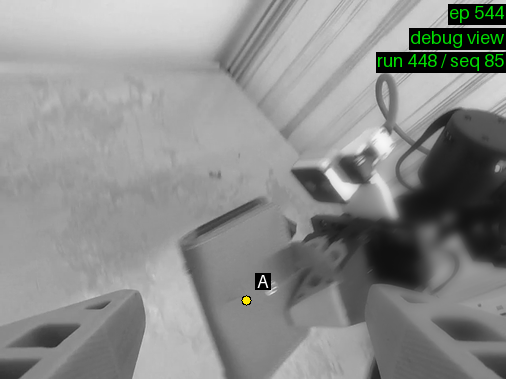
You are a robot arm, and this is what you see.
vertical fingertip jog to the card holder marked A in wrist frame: 7.2 cm down
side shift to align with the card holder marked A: 0.3 cm left
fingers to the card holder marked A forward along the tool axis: 6.8 cm
